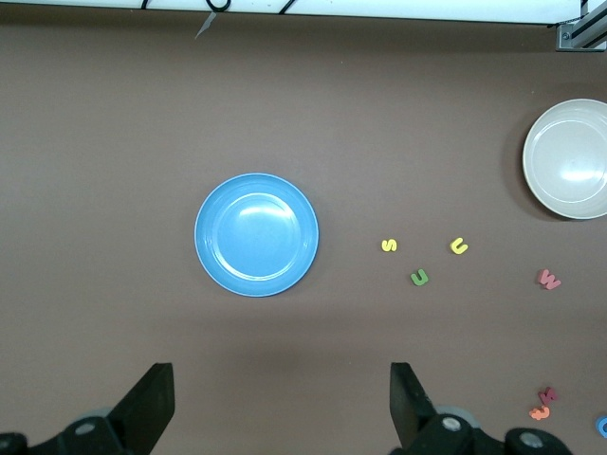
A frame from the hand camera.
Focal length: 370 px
Query: Could a parallel gripper set to 30 centimetres close around the blue plate? Yes or no?
Result: Yes
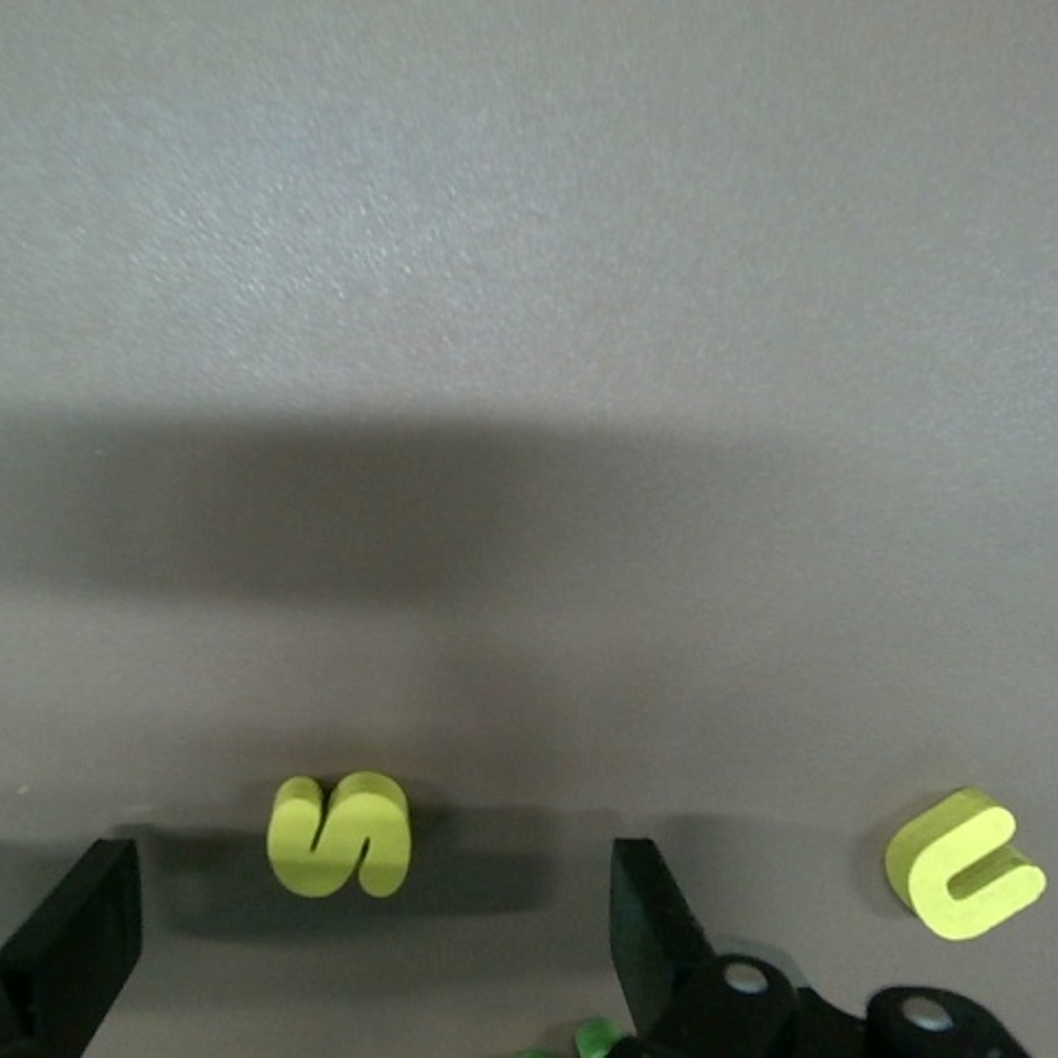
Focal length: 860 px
Query: Could a parallel gripper set to 5 centimetres close around the yellow letter near 318,847? Yes or no?
Result: Yes
